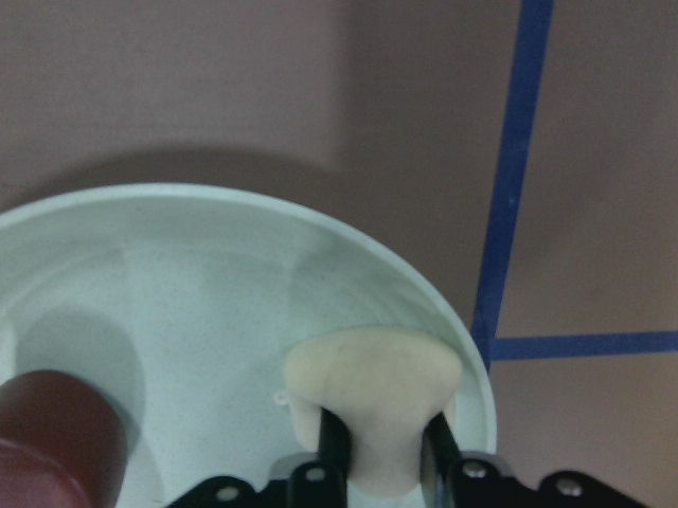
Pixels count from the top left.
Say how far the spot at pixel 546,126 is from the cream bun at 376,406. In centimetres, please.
10.1 cm
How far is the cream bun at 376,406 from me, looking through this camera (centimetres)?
14.2 cm
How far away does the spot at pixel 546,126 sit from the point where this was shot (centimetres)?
15.3 cm
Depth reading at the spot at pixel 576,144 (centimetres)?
15.7 cm
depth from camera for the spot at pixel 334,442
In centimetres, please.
13.0 cm
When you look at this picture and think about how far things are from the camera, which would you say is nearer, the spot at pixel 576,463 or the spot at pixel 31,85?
The spot at pixel 31,85
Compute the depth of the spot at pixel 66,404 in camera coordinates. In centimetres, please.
14.7 cm
